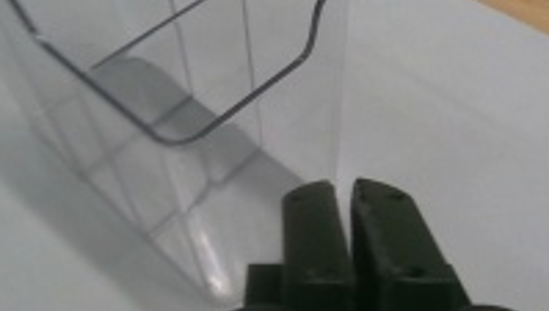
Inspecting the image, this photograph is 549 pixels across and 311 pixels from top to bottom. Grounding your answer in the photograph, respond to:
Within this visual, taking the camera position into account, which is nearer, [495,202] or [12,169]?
[495,202]

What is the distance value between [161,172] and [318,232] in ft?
0.21

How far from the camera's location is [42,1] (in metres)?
0.20

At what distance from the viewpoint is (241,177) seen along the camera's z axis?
16.0cm

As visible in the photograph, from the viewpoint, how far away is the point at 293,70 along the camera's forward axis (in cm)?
14.5

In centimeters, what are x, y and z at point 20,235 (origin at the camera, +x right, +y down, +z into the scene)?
(-9.4, 3.0, 22.3)

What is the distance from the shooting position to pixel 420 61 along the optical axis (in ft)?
0.88

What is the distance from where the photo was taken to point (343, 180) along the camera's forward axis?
23.1 cm

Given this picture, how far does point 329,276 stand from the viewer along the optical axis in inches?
3.09

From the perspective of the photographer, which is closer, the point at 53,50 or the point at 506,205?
the point at 53,50

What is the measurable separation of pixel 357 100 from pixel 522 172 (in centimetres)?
7.3

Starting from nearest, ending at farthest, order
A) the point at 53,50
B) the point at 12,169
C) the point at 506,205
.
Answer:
the point at 53,50, the point at 506,205, the point at 12,169

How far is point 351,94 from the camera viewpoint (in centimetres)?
25.8

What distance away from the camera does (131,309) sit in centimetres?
20.2

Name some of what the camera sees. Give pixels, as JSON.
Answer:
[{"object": "clear bin", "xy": [161, 48]}]

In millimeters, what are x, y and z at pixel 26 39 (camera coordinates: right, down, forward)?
(-67, -31, 165)

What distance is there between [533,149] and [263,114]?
0.14 metres

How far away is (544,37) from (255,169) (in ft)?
0.59
